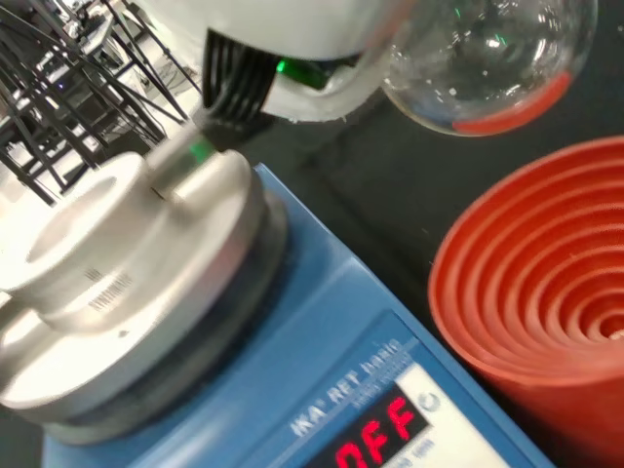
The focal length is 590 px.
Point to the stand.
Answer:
(547,303)

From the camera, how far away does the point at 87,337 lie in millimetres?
239

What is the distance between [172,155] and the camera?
0.260 meters

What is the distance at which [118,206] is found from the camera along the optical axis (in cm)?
23.1

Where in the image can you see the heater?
(322, 381)

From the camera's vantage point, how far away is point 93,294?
233 millimetres

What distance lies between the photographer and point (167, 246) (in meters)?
0.239

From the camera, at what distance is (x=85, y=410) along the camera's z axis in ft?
0.736

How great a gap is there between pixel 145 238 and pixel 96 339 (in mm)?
44

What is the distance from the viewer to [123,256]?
0.232m

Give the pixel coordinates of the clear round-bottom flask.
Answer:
[487, 58]

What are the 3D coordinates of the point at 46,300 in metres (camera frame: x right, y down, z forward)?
(-0.105, 0.026, 0.236)

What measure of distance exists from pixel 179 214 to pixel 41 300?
63 mm

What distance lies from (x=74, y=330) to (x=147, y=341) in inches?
1.70

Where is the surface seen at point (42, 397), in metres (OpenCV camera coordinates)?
(-0.101, 0.060, 0.223)

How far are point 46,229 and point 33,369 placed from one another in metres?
0.065

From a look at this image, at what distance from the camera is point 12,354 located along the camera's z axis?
257 mm
